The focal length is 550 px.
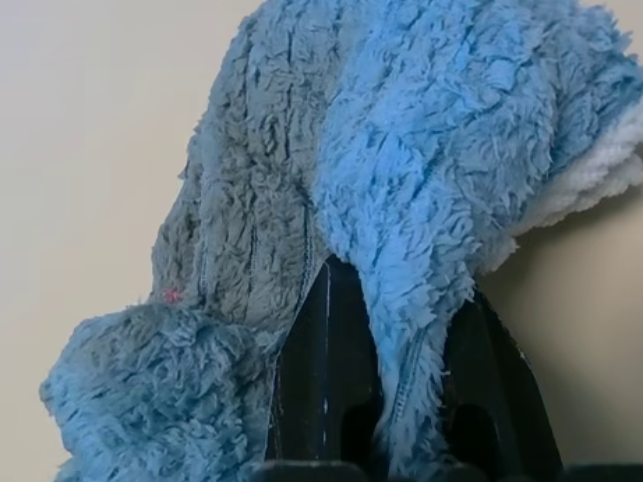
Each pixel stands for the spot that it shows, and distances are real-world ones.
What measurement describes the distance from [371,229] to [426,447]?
0.035 meters

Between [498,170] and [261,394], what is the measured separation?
6.0 centimetres

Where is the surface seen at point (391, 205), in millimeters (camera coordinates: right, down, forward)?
(12, -6, 91)

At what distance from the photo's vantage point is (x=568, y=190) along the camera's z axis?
4.26 inches

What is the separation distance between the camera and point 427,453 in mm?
79

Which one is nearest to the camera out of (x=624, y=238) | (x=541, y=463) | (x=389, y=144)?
(x=541, y=463)

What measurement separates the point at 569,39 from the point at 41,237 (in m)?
0.169

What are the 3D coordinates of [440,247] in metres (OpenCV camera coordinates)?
(0.019, 0.001, 0.086)

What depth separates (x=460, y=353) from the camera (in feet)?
0.272

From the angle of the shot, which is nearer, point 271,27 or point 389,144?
point 389,144

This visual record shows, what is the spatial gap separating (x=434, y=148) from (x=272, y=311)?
4.7cm

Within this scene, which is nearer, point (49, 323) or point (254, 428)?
point (254, 428)

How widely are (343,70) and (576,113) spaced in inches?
1.94

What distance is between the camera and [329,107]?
0.120m

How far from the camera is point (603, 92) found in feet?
0.342

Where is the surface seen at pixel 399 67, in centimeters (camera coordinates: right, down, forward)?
(1.6, -3.4, 10.7)

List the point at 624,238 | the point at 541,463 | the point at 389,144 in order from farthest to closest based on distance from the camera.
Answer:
the point at 624,238
the point at 389,144
the point at 541,463

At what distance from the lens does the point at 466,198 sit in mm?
90

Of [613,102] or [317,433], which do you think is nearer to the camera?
[317,433]

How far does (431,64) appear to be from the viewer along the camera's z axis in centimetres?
10.3

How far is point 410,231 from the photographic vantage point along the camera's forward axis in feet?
0.285

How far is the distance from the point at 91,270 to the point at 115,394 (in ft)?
0.270

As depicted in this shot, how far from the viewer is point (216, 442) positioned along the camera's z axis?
0.097 metres
